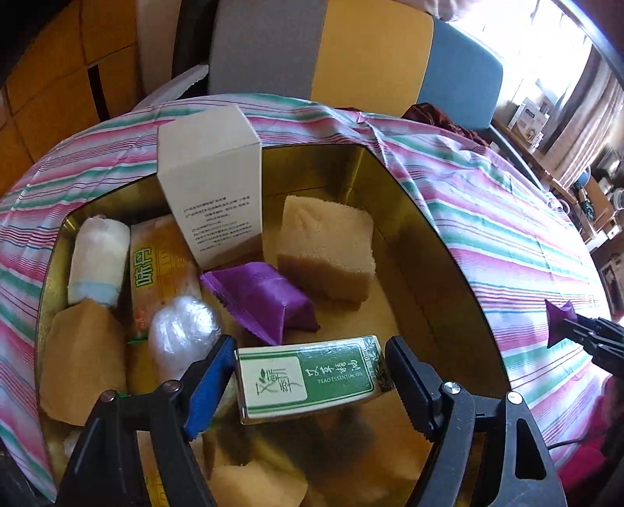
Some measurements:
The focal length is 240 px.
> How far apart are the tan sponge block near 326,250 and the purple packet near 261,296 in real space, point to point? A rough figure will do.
50 mm
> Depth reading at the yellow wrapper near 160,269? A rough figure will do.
141 mm
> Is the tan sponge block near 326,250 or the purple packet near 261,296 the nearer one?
The purple packet
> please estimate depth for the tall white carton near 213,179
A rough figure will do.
102 mm
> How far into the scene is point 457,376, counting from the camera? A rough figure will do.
140 mm
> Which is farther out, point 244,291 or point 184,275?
Point 184,275
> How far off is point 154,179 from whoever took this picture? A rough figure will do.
147 mm
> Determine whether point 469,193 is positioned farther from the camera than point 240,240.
Yes
